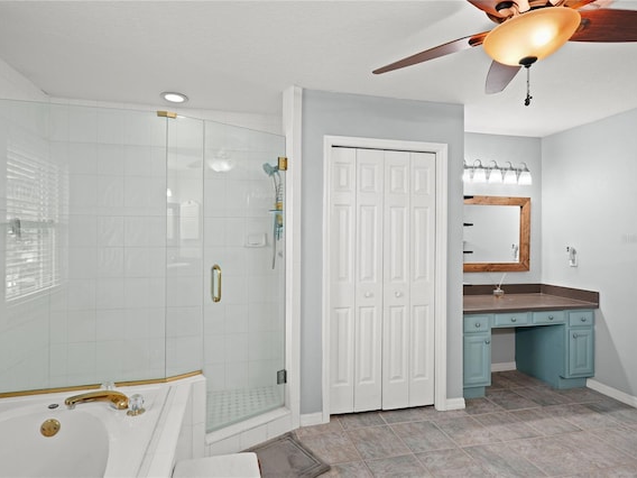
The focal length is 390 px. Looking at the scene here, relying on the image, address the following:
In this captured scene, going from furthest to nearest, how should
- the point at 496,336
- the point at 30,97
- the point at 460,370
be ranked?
the point at 496,336 → the point at 460,370 → the point at 30,97

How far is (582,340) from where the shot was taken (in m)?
3.73

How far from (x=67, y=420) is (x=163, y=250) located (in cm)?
102

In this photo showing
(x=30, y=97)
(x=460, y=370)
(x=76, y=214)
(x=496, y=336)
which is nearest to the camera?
(x=76, y=214)

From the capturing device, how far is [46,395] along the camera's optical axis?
2100mm

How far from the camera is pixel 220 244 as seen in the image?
2.66 metres

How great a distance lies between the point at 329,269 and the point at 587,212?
268 centimetres

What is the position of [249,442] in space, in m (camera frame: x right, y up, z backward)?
(-0.46, -1.35, -2.58)

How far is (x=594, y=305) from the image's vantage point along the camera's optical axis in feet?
12.2

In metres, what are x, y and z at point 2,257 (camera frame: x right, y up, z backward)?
(-1.74, -0.10, -2.09)

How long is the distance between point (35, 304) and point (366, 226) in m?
2.24

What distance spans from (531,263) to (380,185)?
7.56ft

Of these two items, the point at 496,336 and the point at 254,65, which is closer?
the point at 254,65

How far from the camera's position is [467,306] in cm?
360

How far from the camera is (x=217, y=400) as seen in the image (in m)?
2.61

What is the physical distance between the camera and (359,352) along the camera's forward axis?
309 cm

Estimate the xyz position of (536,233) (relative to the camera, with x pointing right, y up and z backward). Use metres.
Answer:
(2.38, 0.05, -4.38)

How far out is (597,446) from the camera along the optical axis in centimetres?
271

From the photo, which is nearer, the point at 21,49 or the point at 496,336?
the point at 21,49

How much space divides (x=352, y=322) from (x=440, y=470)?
1.11m

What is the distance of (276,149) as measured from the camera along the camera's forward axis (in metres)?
2.89

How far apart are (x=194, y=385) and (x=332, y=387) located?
115 cm

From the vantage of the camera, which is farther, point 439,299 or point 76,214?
point 439,299
